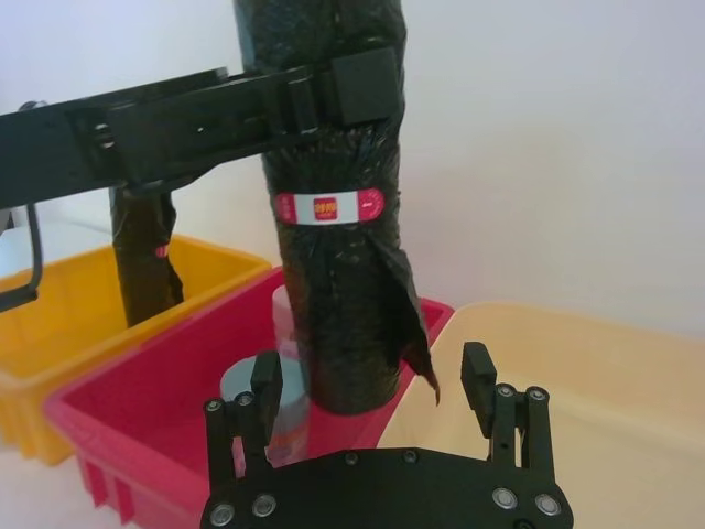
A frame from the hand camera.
**What distance separates the surface at (202,179) from the surface at (657,39) (cm)? Digits only.**
50.0

**Judging from the image, how far is the surface at (552,374) from the surface at (548,471) (cm)? Digits only.**
27.0

**Along the viewing direction, how far away is the surface at (534,90) (cm)? Digits only.**
36.3

